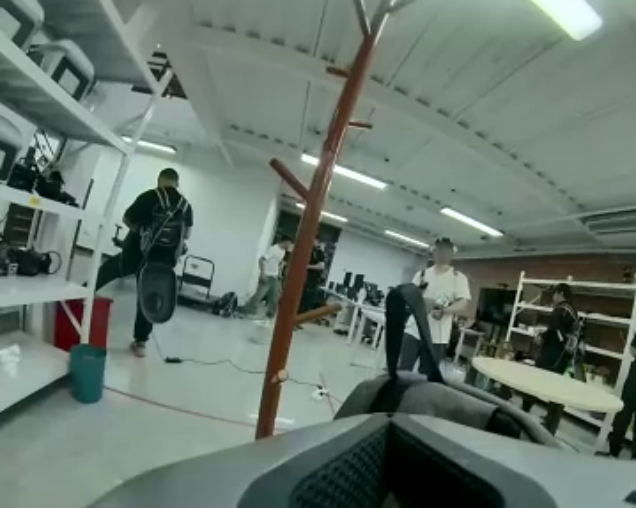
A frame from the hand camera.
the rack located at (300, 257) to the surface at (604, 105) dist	8 ft.
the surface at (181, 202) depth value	7 ft.
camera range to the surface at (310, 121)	11 ft.
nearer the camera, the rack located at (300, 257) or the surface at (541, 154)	The rack located at (300, 257).
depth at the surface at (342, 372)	9 ft.
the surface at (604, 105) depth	4 ft.
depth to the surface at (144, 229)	7 ft.
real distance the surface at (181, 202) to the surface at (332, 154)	7 ft.
